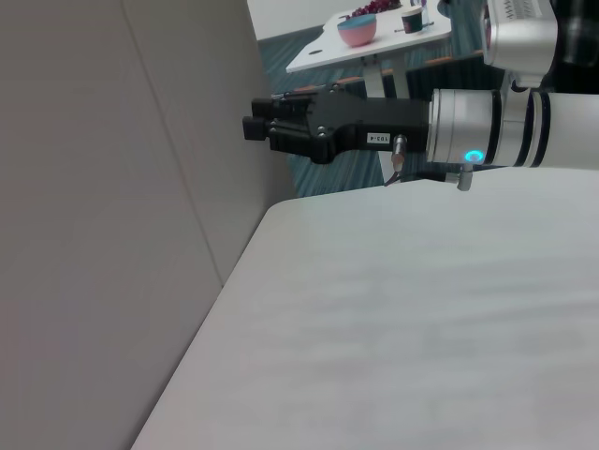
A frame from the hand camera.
Find which of point (161, 52) and the pink-and-blue bowl at (356, 31) lies farther from the camera.
[A] point (161, 52) [B] the pink-and-blue bowl at (356, 31)
B

What depth does the camera see point (318, 288) at?
[A] 24.0 inches [B] 39.5 inches
A

Find the distance between point (157, 62) and the camera.
[A] 2.4 inches [B] 5.1 inches [C] 23.2 inches [D] 10.9 inches
C

In terms of distance from the camera, does point (568, 42) exceed point (107, 428)?
[A] No [B] Yes
A

